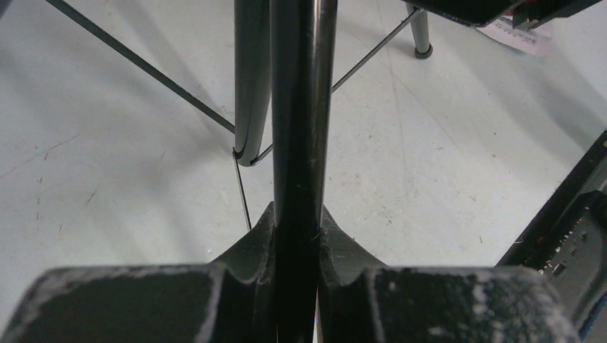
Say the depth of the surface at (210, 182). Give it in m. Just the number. 0.25
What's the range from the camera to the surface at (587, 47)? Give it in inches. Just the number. 16
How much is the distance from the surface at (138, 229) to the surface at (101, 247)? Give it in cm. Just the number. 3
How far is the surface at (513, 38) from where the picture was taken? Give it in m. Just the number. 0.38
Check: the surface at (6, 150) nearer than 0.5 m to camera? Yes
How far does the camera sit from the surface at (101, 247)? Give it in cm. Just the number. 22
